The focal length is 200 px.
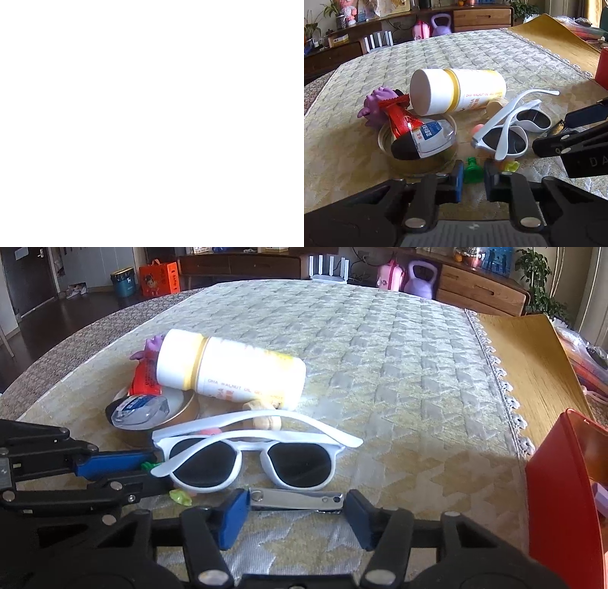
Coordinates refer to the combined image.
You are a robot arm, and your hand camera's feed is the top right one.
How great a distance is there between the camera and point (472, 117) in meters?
0.228

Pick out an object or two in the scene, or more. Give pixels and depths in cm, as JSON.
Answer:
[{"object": "little green peg", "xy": [471, 171], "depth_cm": 14.8}]

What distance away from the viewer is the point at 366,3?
4.872ft

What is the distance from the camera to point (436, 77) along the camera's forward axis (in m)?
0.170

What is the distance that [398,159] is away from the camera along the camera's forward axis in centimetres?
14.8

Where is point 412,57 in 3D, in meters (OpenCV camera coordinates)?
(-0.101, -0.150, 0.426)

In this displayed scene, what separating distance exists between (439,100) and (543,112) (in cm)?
12.8

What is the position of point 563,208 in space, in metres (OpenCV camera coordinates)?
(0.040, 0.032, 0.061)

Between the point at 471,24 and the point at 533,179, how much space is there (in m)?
1.586

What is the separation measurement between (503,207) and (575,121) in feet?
0.398

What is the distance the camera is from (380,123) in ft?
0.639

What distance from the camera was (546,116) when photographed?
0.697 ft

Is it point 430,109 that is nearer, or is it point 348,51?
point 430,109

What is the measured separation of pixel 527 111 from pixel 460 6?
1.602m

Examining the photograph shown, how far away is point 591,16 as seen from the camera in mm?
1159

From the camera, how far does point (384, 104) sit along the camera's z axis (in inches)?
7.33

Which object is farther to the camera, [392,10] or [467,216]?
[392,10]

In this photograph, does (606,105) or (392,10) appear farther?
(392,10)
